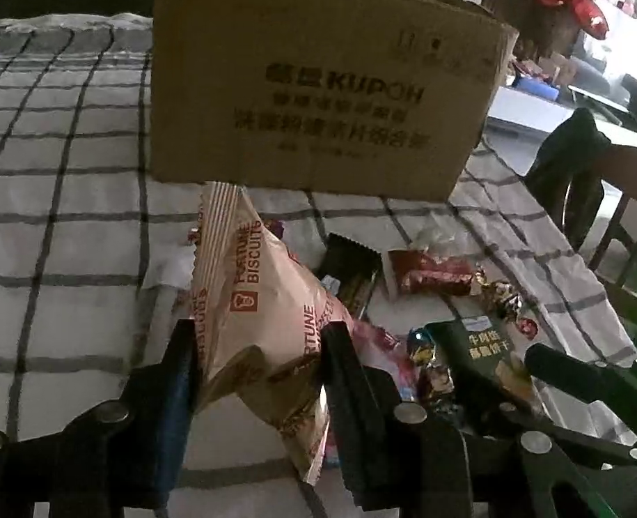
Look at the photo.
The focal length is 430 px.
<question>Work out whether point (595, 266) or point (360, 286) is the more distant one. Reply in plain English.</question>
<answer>That would be point (595, 266).</answer>
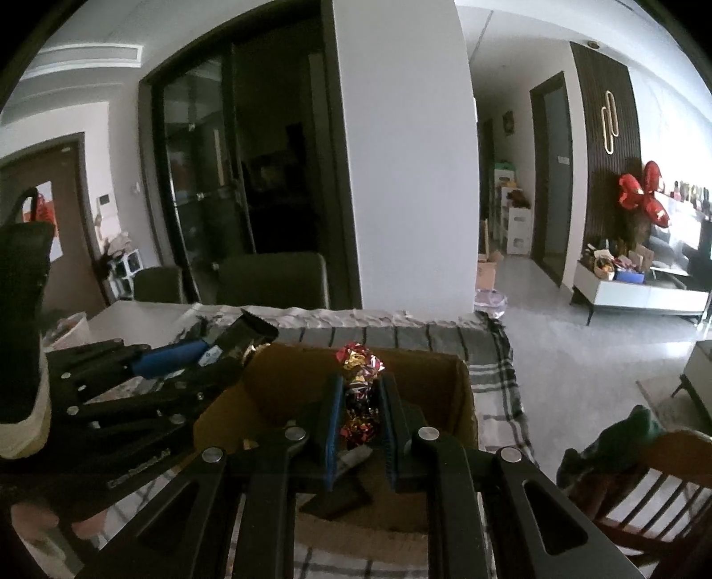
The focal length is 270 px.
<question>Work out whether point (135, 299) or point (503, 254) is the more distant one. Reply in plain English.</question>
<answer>That would be point (503, 254).</answer>
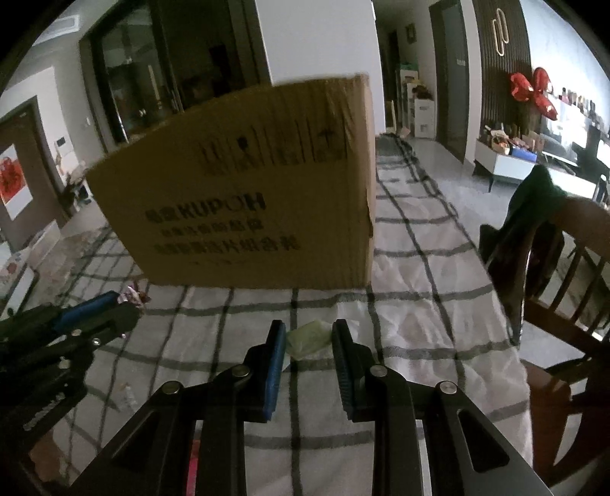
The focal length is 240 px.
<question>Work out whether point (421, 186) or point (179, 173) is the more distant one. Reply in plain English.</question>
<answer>That would be point (421, 186).</answer>
